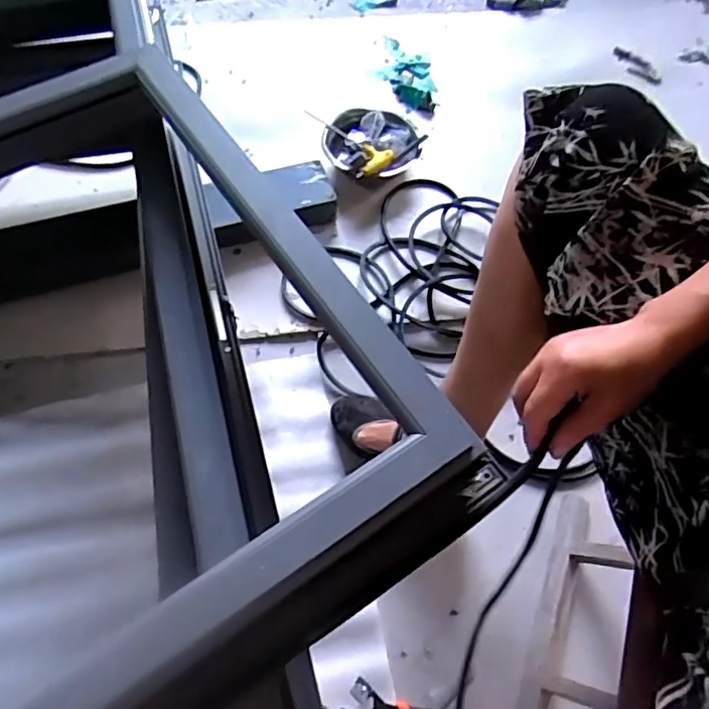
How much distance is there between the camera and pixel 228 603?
1.132 feet

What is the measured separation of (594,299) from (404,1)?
3.860 ft

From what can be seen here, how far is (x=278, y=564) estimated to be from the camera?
1.173 feet

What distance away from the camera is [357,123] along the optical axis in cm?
110.4

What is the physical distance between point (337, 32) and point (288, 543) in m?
1.310

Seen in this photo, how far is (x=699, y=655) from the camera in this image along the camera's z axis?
0.409 meters

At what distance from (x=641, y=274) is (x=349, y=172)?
66.8 centimetres

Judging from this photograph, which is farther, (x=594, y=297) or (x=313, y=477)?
(x=313, y=477)

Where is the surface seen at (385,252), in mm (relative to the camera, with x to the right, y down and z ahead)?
(55, -182, 1009)

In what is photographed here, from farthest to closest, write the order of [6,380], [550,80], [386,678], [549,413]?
[550,80] > [6,380] > [386,678] > [549,413]

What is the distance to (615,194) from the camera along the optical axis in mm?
473

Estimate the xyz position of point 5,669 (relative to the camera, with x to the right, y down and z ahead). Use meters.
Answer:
(-0.425, 0.384, 0.692)

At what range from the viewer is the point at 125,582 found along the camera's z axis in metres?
0.747

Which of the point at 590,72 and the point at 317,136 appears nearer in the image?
the point at 317,136

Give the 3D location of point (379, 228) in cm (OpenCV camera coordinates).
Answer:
(4.5, -22.9, 102.9)

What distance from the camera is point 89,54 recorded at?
2.724ft

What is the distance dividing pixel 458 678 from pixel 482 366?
0.397 m

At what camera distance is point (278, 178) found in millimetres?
973

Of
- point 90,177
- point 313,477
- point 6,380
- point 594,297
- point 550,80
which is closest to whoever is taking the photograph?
point 594,297

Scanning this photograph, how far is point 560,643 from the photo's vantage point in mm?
694

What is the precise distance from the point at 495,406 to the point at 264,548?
370mm

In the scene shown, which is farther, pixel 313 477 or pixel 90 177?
pixel 90 177

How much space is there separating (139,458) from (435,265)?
1.885 ft
